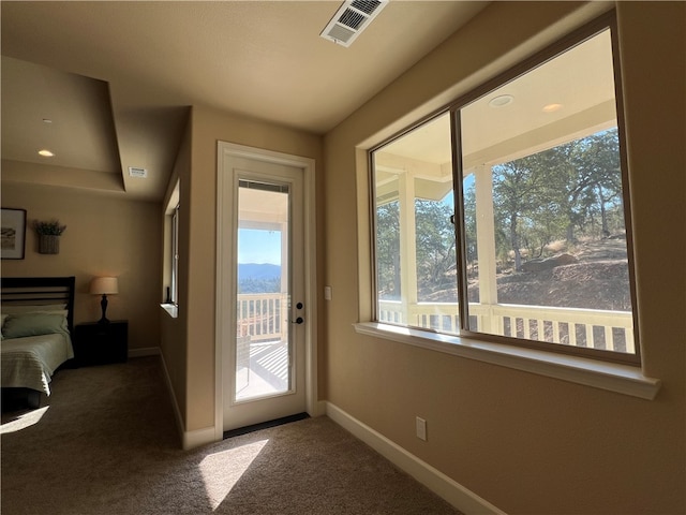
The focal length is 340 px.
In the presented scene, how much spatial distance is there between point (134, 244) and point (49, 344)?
6.73 feet

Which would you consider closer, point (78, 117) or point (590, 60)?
point (590, 60)

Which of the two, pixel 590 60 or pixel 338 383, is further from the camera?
pixel 338 383

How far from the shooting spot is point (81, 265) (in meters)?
4.95

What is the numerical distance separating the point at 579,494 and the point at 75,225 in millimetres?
6202

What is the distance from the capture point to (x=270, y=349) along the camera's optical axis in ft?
9.39

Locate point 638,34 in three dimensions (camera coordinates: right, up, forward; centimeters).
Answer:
(101, 76, 115)

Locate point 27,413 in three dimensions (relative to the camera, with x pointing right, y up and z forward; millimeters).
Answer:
(-2803, -1385, 2982)

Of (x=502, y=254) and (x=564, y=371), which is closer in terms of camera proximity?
(x=564, y=371)

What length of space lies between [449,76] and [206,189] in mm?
1836

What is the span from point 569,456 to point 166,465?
225 centimetres

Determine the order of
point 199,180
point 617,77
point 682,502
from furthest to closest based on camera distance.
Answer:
point 199,180
point 617,77
point 682,502

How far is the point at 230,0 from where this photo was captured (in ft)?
5.21

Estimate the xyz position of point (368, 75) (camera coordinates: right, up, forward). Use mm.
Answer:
(164, 1185, 2191)

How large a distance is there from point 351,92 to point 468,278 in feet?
5.00

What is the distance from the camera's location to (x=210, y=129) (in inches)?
102

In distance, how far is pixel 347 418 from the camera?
8.58ft

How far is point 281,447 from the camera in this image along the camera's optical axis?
91.9 inches

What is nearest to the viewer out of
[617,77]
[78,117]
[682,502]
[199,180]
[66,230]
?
[682,502]

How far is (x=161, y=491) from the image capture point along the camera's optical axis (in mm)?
1878

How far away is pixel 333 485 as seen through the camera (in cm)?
191

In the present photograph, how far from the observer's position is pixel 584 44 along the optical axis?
1.45 meters

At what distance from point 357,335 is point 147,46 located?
7.40 feet
